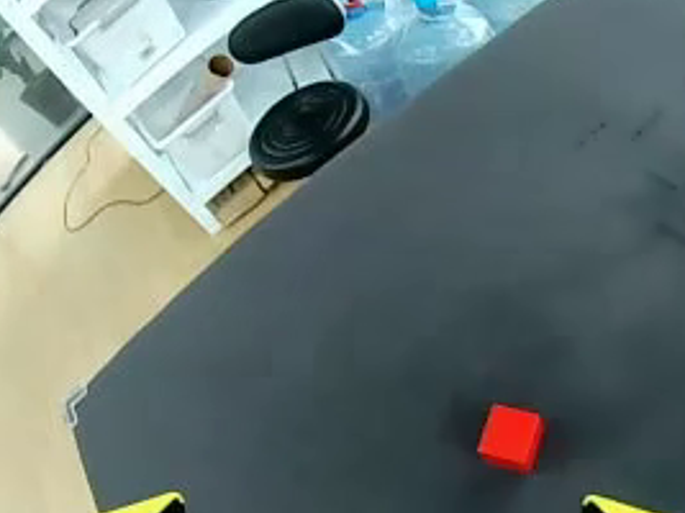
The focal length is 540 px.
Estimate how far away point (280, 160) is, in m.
1.203
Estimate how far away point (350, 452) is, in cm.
36.5
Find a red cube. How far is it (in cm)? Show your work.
Location: (511, 437)
Opposite edges: (503, 468), (518, 408)
Size in pixels = √((518 - 503)² + (468 - 408)²) = 62 px
Physical size ≈ 3.6 cm
Distance from the camera = focal length × physical size / size in pixels = 540 × 3.6 / 62 = 31.4 cm
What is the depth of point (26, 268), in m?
2.209
